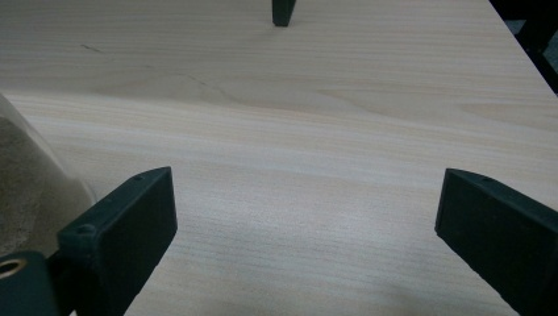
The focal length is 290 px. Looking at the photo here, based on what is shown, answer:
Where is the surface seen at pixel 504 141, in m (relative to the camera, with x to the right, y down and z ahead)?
(0.151, -0.011, 0.189)

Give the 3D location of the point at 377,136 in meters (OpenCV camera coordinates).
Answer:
(0.067, -0.015, 0.196)

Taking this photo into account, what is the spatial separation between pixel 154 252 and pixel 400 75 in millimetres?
234

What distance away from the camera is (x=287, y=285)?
13.3 cm

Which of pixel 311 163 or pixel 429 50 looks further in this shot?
pixel 429 50

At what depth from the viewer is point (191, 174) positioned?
17.9cm

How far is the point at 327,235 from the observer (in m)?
0.149

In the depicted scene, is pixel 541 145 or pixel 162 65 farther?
pixel 162 65

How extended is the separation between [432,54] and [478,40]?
0.193 ft

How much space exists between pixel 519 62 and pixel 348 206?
22.5 centimetres

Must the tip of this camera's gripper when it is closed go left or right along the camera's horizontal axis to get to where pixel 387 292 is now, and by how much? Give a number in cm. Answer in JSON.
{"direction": "right", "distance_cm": 4.1}

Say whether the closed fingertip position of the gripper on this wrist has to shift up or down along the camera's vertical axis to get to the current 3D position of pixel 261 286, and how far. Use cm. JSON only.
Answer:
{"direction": "down", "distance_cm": 5.3}

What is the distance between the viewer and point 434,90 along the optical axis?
0.227m

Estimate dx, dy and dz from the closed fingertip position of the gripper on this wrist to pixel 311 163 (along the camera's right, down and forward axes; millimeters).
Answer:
(12, -3, 69)

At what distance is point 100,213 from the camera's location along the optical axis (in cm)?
6.1

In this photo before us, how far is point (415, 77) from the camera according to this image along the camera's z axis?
238 millimetres

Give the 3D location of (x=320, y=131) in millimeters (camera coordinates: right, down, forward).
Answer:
(29, -19, 201)

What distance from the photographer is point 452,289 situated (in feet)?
0.424

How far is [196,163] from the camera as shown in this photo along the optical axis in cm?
18.5

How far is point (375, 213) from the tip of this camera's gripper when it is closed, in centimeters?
6.7

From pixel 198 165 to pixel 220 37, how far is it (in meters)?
0.175

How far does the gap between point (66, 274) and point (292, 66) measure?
9.31 inches

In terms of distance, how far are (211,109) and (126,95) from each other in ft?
0.254

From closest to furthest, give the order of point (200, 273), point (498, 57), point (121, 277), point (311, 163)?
1. point (121, 277)
2. point (200, 273)
3. point (311, 163)
4. point (498, 57)

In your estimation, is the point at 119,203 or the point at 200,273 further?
the point at 200,273

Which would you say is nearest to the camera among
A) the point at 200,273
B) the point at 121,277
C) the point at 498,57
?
the point at 121,277

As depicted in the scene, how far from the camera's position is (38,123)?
21.7 centimetres
